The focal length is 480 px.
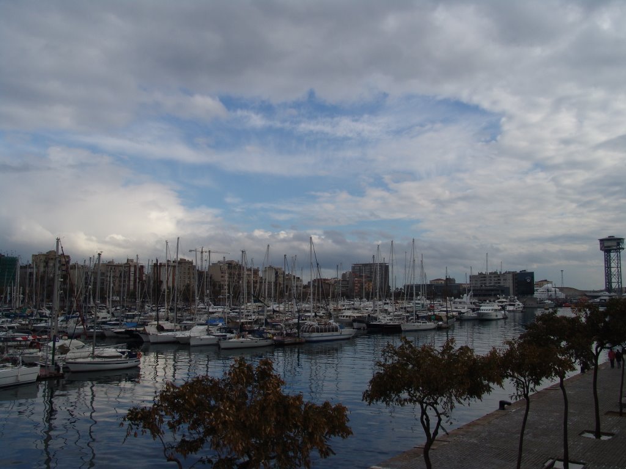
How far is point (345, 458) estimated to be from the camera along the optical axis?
2181 cm

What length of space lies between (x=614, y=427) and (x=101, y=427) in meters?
26.1

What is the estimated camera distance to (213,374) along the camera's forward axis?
43.2 meters

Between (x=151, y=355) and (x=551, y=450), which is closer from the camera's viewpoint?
(x=551, y=450)

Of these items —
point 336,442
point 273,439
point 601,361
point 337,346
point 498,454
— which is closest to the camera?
point 273,439

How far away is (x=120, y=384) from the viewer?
132 ft

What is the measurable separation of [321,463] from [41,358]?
3744 centimetres

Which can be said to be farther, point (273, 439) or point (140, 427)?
point (140, 427)

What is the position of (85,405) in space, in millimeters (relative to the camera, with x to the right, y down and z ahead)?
(-15288, 11512, 32531)

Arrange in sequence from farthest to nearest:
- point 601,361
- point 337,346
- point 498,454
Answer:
point 337,346
point 601,361
point 498,454

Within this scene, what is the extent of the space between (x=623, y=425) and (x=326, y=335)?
167ft

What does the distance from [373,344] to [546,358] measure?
55.7 m

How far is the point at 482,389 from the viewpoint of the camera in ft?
44.8

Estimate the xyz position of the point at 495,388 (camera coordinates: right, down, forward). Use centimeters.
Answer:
(1396, 1181, 3706)

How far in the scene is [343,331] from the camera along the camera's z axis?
243 ft

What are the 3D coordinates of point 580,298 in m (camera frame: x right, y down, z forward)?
(12.34, 2.98, 22.36)

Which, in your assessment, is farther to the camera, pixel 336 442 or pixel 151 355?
pixel 151 355

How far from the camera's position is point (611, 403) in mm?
27266

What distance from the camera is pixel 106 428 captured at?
2692 centimetres

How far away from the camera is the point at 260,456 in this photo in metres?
9.31

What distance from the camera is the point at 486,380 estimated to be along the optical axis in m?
14.0

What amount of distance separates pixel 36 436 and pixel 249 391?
821 inches

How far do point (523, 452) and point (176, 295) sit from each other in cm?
6636
